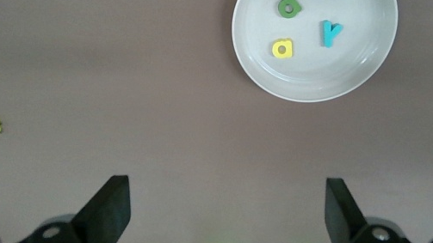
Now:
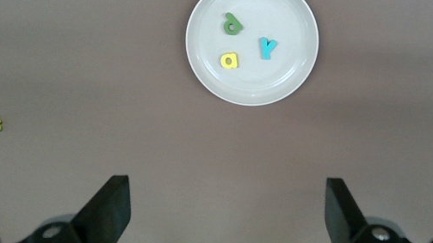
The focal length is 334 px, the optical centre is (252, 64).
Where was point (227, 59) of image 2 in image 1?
[280, 47]
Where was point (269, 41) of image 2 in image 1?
[333, 25]
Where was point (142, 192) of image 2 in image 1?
[173, 194]
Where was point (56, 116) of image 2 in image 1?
[67, 115]
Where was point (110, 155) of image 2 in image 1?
[135, 157]
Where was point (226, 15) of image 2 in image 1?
out of view
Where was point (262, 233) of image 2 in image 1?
[306, 229]
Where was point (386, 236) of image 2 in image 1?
on the gripper
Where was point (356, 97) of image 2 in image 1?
[427, 88]
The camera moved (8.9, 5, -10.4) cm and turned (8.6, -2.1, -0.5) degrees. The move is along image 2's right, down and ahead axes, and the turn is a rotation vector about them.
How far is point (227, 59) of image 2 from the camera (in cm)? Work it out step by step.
Match in image 1: (280, 47)
Lens distortion: small
Corrected for the turn = (280, 47) rotated by (-8.6, 2.1, 0.5) degrees = (292, 98)
Shift in x = 292 − 227 = 65 px
Pixels from centre = 292 − 252 = 40 px
Depth = (focal length × move right − pixels from centre × move ahead) ÷ shift = (334 × 8.9 − 40 × (-10.4)) ÷ 65 = (2972.6 − (-416)) ÷ 65 = 3388.6 ÷ 65 = 52.1 cm
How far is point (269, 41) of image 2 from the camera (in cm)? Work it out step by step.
Match in image 1: (333, 25)
Lens distortion: small
Corrected for the turn = (333, 25) rotated by (-8.6, 2.1, 0.5) degrees = (346, 76)
Shift in x = 346 − 269 = 77 px
Pixels from centre = 346 − 252 = 94 px
Depth = (focal length × move right − pixels from centre × move ahead) ÷ shift = (334 × 8.9 − 94 × (-10.4)) ÷ 77 = (2972.6 − (-977.6)) ÷ 77 = 3950.2 ÷ 77 = 51.3 cm
